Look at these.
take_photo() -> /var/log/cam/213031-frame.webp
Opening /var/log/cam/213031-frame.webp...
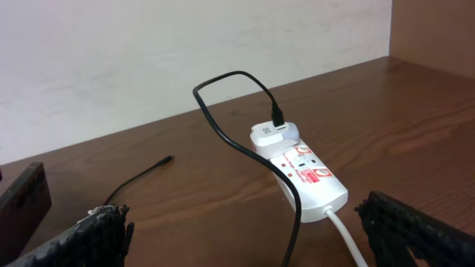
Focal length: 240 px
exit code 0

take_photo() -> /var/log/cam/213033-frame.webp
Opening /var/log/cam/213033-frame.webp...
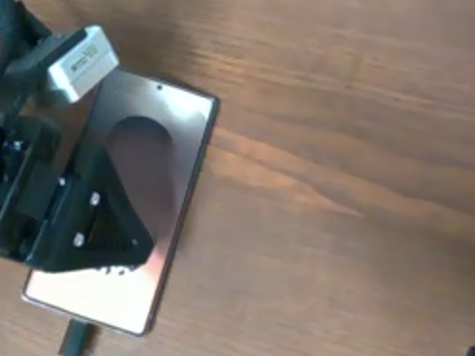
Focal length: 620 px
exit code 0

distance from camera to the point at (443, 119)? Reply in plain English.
16.4 in from the camera.
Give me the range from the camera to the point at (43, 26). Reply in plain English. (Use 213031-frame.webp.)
Somewhere near 19.0 in.
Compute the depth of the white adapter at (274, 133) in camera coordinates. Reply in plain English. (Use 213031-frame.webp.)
It's 13.5 in away.
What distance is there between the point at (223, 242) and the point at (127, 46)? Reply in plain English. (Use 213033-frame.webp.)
The distance is about 6.4 in.
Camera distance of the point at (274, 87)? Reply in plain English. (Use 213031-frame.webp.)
The depth is 24.8 in.
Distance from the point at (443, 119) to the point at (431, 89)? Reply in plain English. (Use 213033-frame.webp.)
That's roughly 0.9 in.
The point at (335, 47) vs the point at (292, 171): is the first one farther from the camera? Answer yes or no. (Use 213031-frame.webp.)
Yes.
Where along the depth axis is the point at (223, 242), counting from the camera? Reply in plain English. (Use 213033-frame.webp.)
Roughly 15.3 in from the viewpoint.
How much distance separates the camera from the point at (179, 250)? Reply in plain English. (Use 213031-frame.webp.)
About 11.0 in from the camera.
